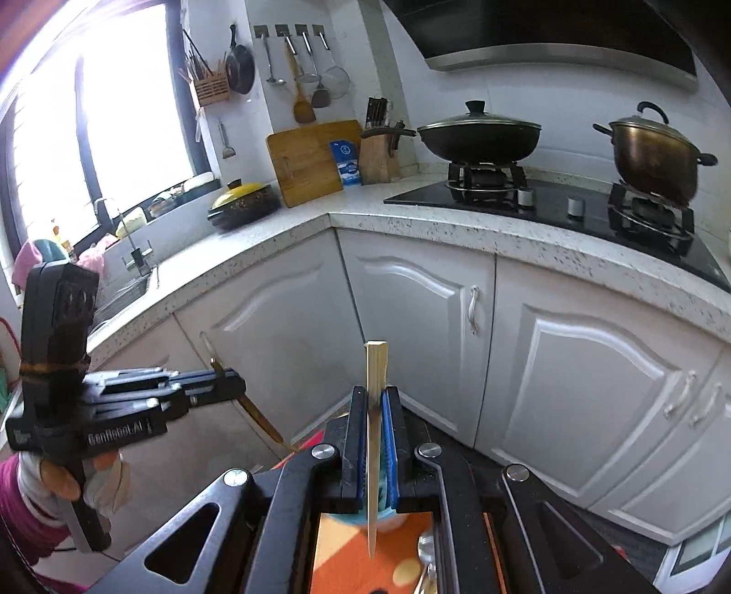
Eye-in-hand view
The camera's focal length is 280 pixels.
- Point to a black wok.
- (x=478, y=136)
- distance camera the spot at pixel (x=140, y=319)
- ~44.6 centimetres
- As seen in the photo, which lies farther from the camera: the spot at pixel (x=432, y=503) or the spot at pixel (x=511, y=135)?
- The spot at pixel (x=511, y=135)
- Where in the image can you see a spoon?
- (x=424, y=546)
